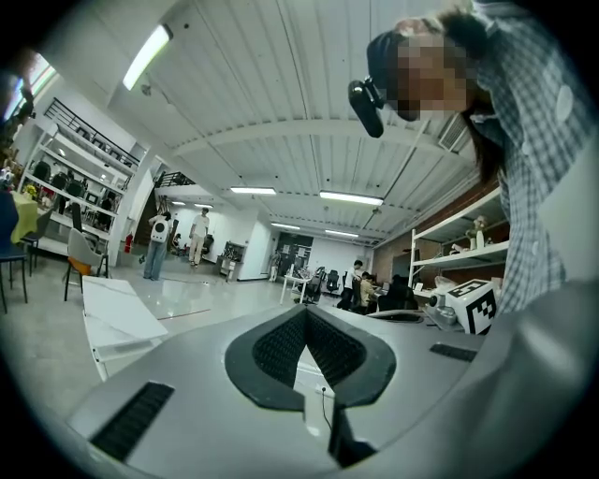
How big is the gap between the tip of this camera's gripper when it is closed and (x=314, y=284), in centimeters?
396.3

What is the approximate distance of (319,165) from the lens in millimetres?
2430

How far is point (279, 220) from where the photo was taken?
5.548 metres

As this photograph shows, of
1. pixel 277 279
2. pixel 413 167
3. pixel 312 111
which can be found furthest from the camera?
pixel 277 279

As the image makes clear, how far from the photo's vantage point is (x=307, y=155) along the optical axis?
7.407 feet

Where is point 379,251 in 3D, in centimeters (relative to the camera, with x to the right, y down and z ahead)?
(298.7, 54.3, 510.6)

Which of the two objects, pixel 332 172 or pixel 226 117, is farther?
pixel 332 172

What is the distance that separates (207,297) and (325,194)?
313.6cm

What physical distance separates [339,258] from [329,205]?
7.303ft

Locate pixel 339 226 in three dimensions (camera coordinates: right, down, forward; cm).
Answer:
(132.8, -38.4, 505.6)

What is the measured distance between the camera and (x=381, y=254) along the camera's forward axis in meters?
4.860

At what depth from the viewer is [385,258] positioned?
4481mm

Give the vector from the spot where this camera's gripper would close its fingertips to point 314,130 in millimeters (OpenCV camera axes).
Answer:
(131, -1400, 1415)

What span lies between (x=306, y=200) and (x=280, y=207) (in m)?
1.288

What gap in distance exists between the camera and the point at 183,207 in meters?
5.158

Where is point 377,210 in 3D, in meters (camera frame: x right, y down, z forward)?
(1.577, -0.578, 2.754)

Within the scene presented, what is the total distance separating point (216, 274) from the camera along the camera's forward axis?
4665mm

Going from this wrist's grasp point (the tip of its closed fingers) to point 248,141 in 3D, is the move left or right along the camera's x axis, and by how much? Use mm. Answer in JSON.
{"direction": "left", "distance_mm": 963}

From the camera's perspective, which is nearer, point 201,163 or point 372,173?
point 372,173

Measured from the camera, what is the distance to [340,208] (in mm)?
3820

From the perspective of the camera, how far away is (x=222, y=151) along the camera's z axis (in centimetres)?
240.1

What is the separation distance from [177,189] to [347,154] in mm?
6741

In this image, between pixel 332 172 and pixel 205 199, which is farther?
pixel 205 199

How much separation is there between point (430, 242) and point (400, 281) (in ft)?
3.406

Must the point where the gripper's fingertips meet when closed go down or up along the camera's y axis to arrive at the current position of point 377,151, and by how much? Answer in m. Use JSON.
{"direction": "up", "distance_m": 1.357}

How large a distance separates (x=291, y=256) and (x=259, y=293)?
1.892 meters

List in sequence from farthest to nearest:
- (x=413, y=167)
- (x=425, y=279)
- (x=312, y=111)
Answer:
(x=425, y=279)
(x=413, y=167)
(x=312, y=111)
